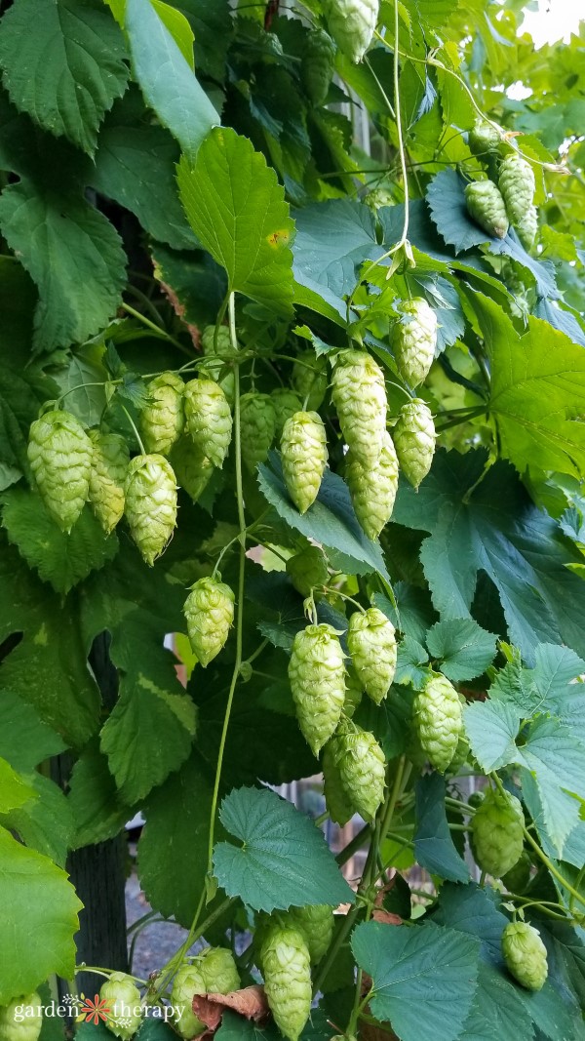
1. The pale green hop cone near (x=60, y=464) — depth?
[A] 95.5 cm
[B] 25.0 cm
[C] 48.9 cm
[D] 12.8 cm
C
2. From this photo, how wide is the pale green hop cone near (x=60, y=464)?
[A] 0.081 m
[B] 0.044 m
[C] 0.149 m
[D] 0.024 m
D
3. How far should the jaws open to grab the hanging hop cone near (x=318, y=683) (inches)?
0.8 in
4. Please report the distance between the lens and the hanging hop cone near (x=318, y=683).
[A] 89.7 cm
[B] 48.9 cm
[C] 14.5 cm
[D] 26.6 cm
B
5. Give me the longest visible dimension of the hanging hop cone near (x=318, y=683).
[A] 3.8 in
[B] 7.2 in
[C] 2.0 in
C
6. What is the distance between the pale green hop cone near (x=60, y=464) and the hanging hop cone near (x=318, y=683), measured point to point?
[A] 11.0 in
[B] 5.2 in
B
